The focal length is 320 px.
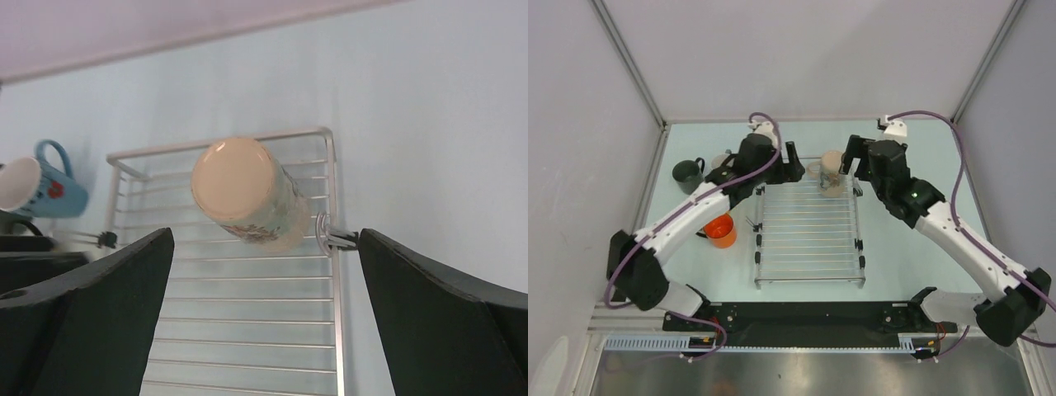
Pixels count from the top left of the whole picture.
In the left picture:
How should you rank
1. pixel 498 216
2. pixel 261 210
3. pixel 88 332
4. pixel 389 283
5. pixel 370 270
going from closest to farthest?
pixel 88 332 < pixel 389 283 < pixel 370 270 < pixel 261 210 < pixel 498 216

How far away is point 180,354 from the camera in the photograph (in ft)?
1.370

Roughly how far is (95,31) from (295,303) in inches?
22.75

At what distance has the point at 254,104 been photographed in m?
0.499

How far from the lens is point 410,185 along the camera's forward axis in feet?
1.320

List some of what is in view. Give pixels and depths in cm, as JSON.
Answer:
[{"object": "blue cup", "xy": [48, 185], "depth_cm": 44.5}, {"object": "small clip", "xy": [330, 239], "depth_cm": 30.3}]

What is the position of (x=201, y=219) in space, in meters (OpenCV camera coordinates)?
(-0.095, 0.029, 0.466)

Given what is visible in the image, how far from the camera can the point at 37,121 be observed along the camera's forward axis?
0.621 m

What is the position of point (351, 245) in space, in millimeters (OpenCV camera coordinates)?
(86, 47, 334)

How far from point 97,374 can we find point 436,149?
16.79 inches

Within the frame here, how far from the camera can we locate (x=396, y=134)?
426 mm

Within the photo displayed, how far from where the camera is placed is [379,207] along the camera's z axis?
0.404m

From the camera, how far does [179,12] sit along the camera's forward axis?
53.3 centimetres

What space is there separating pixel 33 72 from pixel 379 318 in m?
0.825

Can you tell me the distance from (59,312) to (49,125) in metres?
0.672

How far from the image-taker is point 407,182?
0.404m

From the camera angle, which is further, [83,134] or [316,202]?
[83,134]

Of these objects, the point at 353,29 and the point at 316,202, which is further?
the point at 353,29
